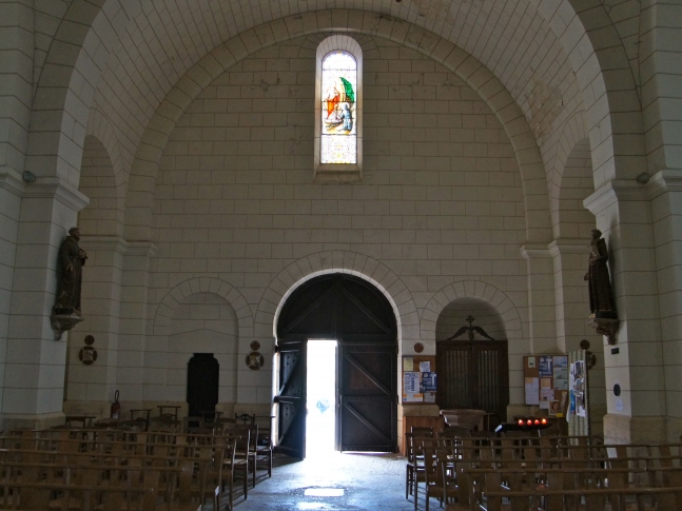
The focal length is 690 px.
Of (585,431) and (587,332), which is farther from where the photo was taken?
(587,332)

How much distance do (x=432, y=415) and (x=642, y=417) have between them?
442 centimetres

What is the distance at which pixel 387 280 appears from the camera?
38.9 ft

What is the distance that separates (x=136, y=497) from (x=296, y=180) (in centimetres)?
799

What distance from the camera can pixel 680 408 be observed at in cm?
732

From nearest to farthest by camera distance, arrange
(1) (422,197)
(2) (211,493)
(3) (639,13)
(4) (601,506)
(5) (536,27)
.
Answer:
(4) (601,506), (2) (211,493), (3) (639,13), (5) (536,27), (1) (422,197)

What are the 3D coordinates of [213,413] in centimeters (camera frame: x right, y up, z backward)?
(-218, -270, -1174)

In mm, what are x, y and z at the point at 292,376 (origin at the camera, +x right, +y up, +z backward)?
(-844, -2110, -11943)

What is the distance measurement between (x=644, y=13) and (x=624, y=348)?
3936mm

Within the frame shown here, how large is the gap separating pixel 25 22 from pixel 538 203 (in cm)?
829

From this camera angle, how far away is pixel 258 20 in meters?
12.2

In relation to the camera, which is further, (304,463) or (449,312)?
(449,312)

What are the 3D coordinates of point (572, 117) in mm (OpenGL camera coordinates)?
(3547, 2112, -10508)

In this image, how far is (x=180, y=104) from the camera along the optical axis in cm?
1214

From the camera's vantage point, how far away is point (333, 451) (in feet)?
39.7

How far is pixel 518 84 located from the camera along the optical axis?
11.7 metres

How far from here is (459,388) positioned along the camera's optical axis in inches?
481

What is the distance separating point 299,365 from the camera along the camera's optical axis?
1189cm

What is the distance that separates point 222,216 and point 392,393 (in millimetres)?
4316

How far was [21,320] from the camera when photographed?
7.89m

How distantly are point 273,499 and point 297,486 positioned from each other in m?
0.95

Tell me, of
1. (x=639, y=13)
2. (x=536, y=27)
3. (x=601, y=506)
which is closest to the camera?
(x=601, y=506)
